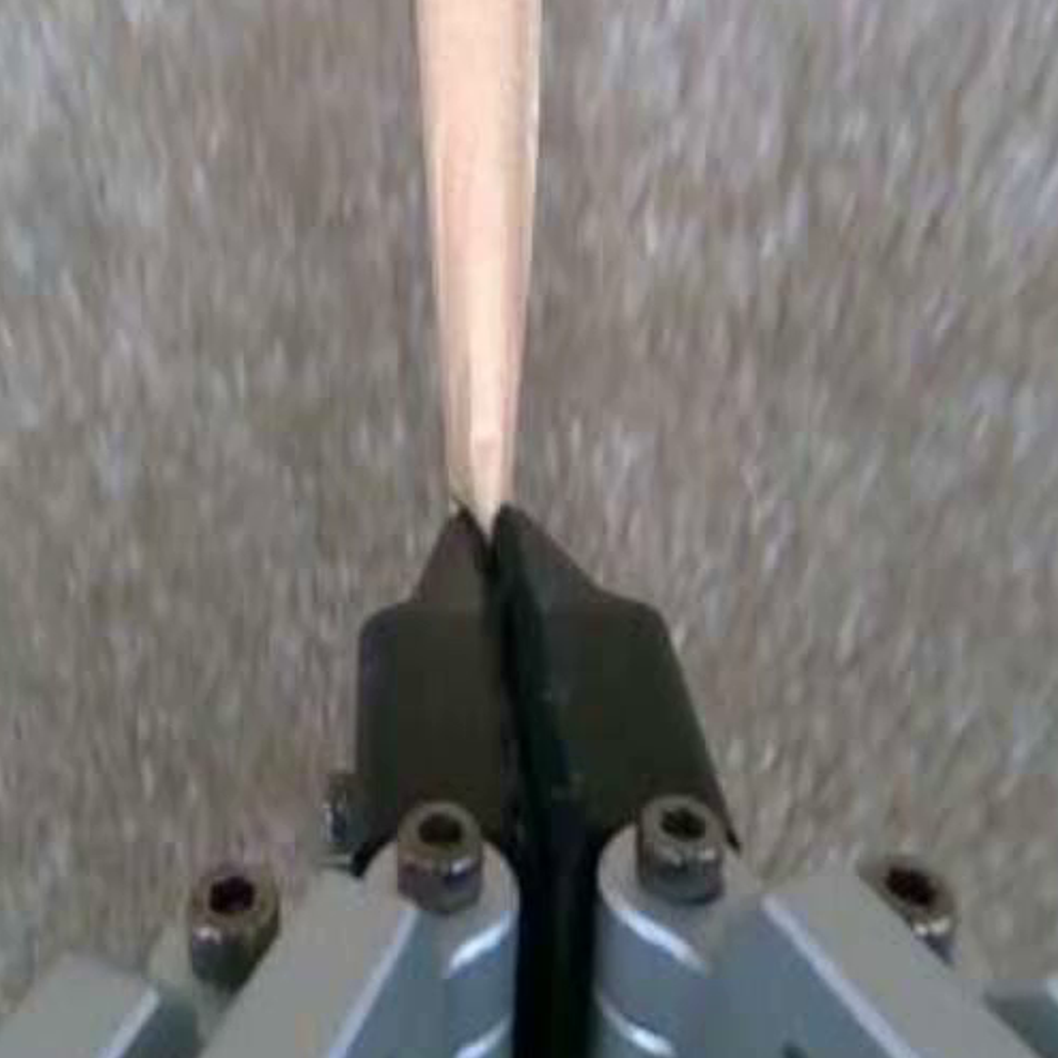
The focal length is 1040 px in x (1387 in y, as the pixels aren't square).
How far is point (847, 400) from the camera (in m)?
0.15
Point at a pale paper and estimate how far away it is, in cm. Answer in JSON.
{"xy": [464, 33], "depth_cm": 13.8}
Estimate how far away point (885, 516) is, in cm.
14.4
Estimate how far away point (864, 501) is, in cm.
14.4
